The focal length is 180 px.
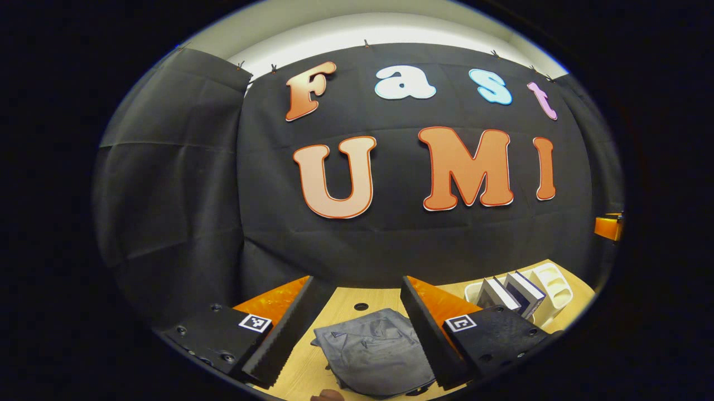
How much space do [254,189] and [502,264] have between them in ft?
3.944

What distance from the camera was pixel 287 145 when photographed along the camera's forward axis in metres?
0.659

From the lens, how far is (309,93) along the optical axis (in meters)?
0.615

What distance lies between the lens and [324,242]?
0.690m

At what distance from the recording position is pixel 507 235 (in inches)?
21.23

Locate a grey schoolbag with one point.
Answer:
(374, 351)

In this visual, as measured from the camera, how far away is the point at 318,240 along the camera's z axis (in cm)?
69.1

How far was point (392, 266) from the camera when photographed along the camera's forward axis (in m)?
0.670

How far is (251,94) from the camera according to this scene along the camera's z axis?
65.5 centimetres

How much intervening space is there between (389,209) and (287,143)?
50.4 cm

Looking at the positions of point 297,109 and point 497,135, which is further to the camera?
point 297,109

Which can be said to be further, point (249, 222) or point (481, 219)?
point (249, 222)

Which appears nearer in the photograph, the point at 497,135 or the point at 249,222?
the point at 497,135

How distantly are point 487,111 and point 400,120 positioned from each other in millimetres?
379

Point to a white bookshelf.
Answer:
[552, 287]

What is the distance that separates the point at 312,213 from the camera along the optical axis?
66.9 cm

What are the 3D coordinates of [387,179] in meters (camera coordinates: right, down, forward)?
(0.109, -0.097, 0.583)

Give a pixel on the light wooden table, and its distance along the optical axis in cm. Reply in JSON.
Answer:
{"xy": [346, 303], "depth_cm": 64.6}

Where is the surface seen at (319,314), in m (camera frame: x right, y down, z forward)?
(-0.141, 0.495, 0.572)

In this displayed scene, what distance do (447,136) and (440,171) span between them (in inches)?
5.87
